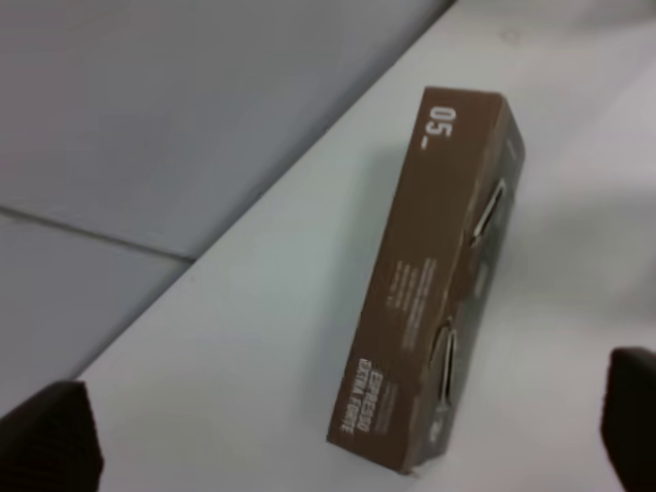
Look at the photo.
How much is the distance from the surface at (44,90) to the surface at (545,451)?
9.3 inches

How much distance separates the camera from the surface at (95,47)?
8.5 inches

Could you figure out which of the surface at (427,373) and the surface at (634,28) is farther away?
the surface at (634,28)

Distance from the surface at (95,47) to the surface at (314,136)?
5.6 inches

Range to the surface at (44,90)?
8.5 inches

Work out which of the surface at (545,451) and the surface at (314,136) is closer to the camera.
the surface at (545,451)

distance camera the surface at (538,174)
11.3 inches

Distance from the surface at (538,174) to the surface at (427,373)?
4.7 inches

